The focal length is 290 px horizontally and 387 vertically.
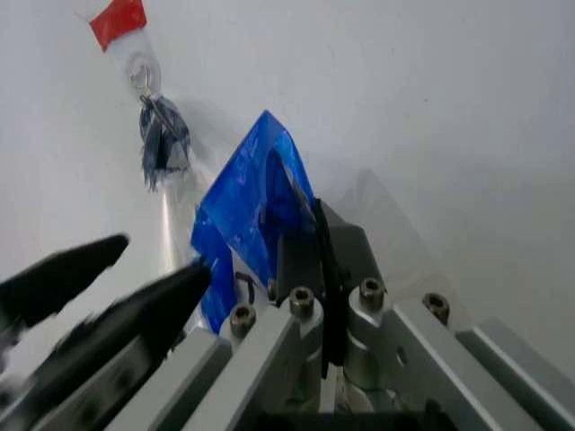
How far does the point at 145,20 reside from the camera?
29.6 centimetres

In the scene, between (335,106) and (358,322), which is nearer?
(358,322)

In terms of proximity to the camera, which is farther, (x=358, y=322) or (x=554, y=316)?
(x=554, y=316)

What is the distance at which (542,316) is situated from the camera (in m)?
0.284

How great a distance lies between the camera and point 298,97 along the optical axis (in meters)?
0.287

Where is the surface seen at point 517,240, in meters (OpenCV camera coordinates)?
(0.225, 0.016, 0.277)

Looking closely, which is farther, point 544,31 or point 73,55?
point 73,55

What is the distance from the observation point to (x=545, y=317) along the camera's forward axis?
28.4 cm

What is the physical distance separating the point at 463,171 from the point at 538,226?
0.266 feet

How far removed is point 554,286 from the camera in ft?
0.912

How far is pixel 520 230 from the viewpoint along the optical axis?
275mm

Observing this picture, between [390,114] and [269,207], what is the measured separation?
0.637ft

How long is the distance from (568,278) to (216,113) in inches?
14.36

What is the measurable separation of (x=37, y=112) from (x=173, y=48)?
0.178 metres

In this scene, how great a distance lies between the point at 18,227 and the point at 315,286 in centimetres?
43.4

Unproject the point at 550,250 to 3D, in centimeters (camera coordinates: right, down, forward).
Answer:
(25.3, 2.3, 27.4)

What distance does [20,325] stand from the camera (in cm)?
16.1

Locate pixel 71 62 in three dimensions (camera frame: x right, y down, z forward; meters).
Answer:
(-0.231, -0.127, 0.315)

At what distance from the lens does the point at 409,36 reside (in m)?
0.264

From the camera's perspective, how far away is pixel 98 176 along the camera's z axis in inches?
13.11

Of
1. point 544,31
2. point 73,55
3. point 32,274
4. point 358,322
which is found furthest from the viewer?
point 73,55

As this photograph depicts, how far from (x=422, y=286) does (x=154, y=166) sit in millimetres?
288

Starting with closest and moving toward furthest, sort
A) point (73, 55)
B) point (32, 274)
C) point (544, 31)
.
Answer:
1. point (32, 274)
2. point (544, 31)
3. point (73, 55)
